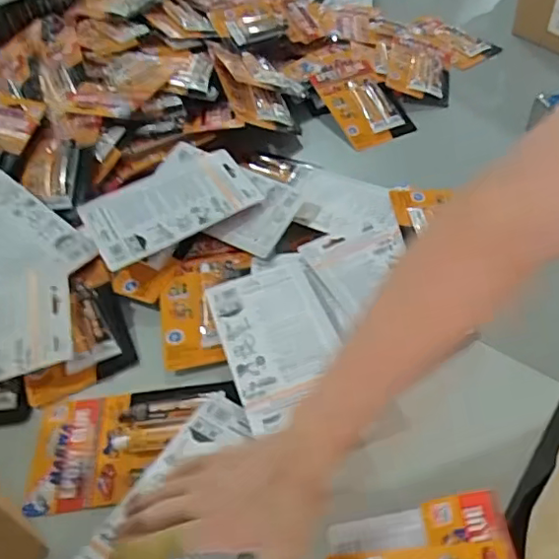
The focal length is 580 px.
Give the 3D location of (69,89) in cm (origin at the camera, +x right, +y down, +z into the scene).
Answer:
(-29.2, -26.9, 82.8)

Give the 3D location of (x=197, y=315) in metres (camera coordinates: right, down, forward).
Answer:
(-0.087, 0.039, 0.647)

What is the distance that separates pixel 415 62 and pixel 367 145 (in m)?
0.214

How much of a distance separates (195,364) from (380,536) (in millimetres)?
252

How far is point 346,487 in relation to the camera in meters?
0.527

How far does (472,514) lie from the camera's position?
43.9cm

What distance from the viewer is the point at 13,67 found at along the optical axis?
0.899 metres

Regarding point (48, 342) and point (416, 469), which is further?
point (48, 342)

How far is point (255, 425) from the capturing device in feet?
1.730

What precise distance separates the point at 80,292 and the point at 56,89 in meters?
0.340

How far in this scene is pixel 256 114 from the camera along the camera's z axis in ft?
2.684

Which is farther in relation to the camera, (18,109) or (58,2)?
(58,2)

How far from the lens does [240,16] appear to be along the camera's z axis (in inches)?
38.86

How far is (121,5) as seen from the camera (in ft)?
3.057

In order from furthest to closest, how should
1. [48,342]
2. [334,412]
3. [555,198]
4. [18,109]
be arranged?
[18,109] > [48,342] > [334,412] > [555,198]

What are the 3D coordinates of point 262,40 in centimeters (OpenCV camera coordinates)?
(-2.7, -40.3, 95.5)

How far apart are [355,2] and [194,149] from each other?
56.7 centimetres

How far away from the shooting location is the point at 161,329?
0.645 metres

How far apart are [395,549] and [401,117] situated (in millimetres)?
611

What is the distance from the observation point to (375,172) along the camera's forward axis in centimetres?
80.0

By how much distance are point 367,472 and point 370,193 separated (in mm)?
357

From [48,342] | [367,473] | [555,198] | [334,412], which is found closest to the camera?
[555,198]
